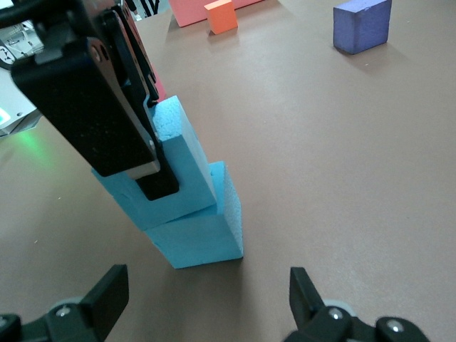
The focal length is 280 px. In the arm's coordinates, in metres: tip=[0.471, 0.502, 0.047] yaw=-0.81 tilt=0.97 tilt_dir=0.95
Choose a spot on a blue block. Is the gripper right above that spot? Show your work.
Blue block: at (361, 21)
Going straight down, the gripper lands at: (236, 309)
Error right in the picture ≈ 0.211 m
Error up in the picture ≈ 0.348 m
Picture right, in the arm's axes = (cos(yaw), sin(yaw)) = (cos(-0.81), sin(-0.81)) = (0.689, -0.724)
Picture up, in the arm's axes = (-sin(yaw), cos(yaw)) = (0.724, 0.689)
Move = error right * picture right + error up * picture up = 0.211 * (0.689, -0.724) + 0.348 * (0.724, 0.689) = (0.397, 0.087) m
Target = tip + move = (0.471, 0.502) + (0.397, 0.087) = (0.868, 0.589) m
Length of the move = sqrt(0.397^2 + 0.087^2) = 0.406 m
Lined up (within 0.02 m)? 0.406 >= 0.02, so no
